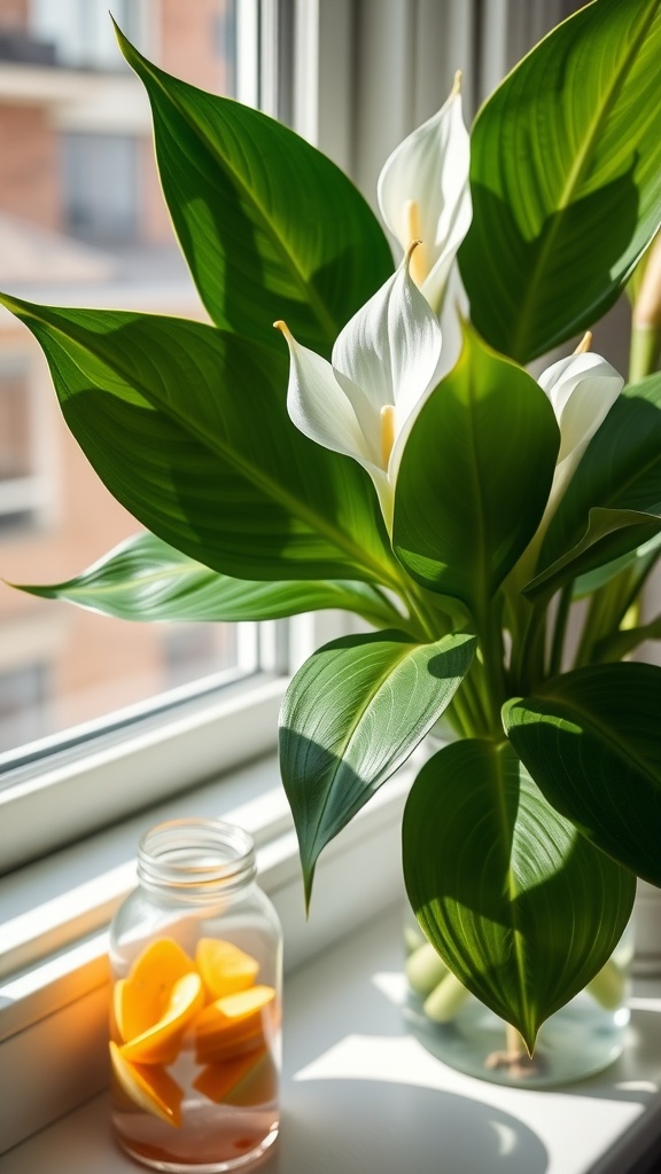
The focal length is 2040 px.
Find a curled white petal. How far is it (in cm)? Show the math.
Position in the image: (429, 195)
Edges: (434, 310), (456, 85)
Size in pixels = sqrt((456 - 434)**2 + (310 - 85)**2) = 226 px
Real size ~ 11.1 cm
Distance from the camera = focal length * real size / size in pixels = 2040 * 11.1 / 226 = 100.2 cm
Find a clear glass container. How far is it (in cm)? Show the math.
Position in the image: (500, 1041)
Edges: (406, 1009), (624, 1034)
Size in pixels = sqrt((624 - 406)**2 + (1034 - 1009)**2) = 219 px
Real size ~ 11.8 cm
Distance from the camera = focal length * real size / size in pixels = 2040 * 11.8 / 219 = 109.9 cm
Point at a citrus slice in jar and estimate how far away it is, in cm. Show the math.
Position in the image: (148, 986)
Edges: (121, 1034), (176, 941)
Size in pixels = sqrt((176 - 121)**2 + (1034 - 941)**2) = 108 px
Real size ~ 5.3 cm
Distance from the camera = focal length * real size / size in pixels = 2040 * 5.3 / 108 = 100.1 cm
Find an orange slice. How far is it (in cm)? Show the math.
Position in the image: (169, 1024)
Edges: (139, 1063), (200, 978)
Size in pixels = sqrt((200 - 139)**2 + (1063 - 978)**2) = 105 px
Real size ~ 5.0 cm
Distance from the camera = focal length * real size / size in pixels = 2040 * 5.0 / 105 = 97.1 cm
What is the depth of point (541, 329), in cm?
104.7
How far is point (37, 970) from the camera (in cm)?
103.4
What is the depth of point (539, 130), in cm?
100.8
